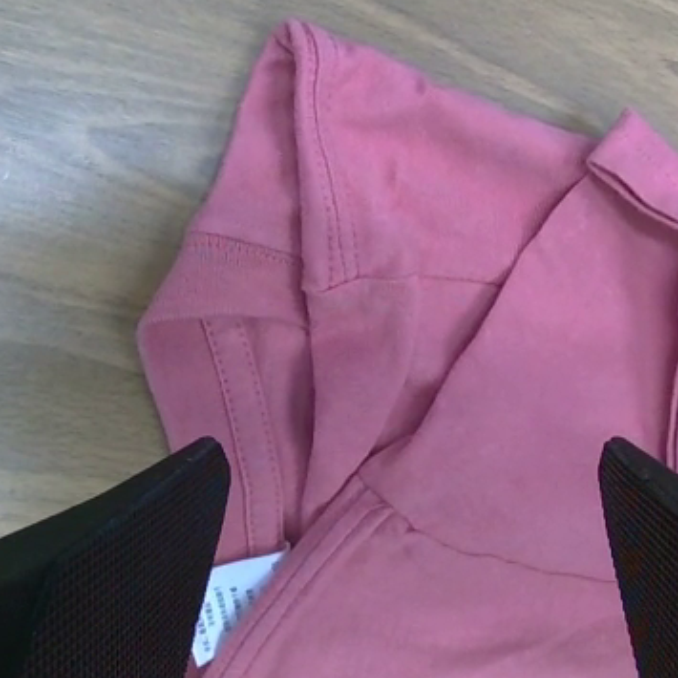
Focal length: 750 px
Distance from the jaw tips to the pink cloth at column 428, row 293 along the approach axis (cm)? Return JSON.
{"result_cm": 8}
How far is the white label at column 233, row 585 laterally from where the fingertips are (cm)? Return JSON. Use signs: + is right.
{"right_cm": -5}
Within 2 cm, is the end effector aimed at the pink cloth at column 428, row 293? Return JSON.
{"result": false}
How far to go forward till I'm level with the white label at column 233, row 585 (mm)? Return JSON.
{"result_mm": 7}
